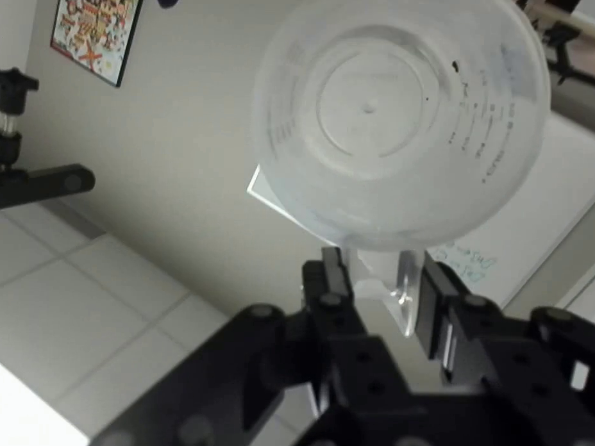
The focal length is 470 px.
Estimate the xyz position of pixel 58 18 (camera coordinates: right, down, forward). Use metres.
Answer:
(-1.088, -0.931, 2.115)

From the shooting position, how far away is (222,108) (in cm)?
198.9

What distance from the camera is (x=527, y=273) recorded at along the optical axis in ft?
5.933

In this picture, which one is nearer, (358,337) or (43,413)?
(358,337)

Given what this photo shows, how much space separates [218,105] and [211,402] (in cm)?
199.8

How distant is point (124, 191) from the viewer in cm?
228.5

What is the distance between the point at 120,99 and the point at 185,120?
345 millimetres

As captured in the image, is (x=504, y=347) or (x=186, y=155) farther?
(x=186, y=155)

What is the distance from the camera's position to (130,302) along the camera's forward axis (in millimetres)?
2058

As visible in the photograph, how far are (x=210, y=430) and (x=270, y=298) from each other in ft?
6.995

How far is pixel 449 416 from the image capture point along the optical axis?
0.090 meters

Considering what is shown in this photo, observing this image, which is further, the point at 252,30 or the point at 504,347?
the point at 252,30

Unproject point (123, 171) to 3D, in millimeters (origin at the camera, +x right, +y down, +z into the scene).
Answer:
(-840, -249, 2250)

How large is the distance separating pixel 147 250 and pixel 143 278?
189 millimetres

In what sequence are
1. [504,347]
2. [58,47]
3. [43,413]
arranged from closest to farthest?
[504,347], [43,413], [58,47]

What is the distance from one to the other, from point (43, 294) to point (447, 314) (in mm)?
2093

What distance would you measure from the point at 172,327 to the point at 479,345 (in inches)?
82.04

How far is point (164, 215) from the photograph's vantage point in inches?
88.43

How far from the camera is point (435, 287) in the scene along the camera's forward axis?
0.137m

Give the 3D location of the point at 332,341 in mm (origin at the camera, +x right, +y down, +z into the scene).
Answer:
(8, 26, 104)

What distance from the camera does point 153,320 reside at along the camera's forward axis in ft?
6.666

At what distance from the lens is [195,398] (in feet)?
0.298

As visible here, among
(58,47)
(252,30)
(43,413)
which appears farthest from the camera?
(58,47)
